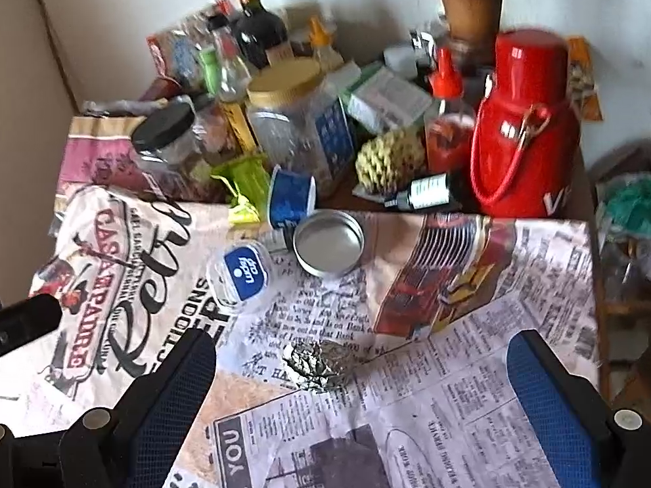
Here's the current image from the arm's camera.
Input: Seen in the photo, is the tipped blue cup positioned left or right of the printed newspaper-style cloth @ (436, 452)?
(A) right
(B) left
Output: B
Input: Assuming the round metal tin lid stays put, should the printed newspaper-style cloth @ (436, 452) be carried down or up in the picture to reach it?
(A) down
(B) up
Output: B
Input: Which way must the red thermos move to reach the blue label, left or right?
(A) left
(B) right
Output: A
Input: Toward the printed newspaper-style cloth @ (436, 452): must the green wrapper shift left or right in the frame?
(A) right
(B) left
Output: A
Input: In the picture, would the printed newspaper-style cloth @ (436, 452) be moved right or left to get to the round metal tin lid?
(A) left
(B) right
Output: A
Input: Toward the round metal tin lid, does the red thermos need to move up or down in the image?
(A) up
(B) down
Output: B
